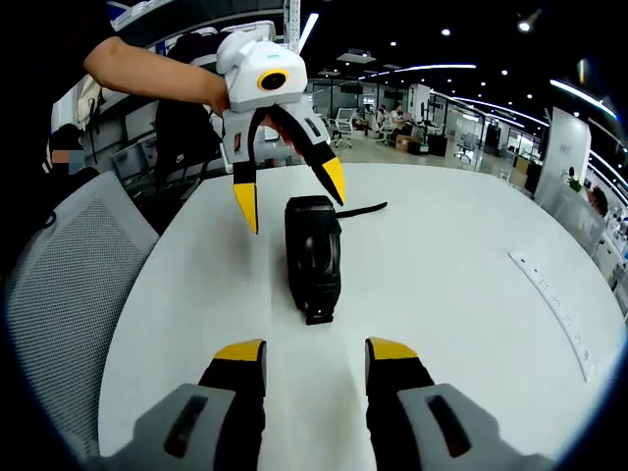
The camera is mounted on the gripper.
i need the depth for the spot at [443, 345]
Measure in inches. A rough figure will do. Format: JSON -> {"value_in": 6}
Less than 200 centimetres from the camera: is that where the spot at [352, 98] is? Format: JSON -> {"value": false}
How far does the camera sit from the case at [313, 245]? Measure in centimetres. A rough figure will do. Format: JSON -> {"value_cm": 16}
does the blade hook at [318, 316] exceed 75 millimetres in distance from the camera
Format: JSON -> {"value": true}
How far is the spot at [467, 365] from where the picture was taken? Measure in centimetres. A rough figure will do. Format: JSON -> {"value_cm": 12}
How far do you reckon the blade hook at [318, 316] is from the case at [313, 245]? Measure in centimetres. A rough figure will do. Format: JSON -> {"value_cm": 6}
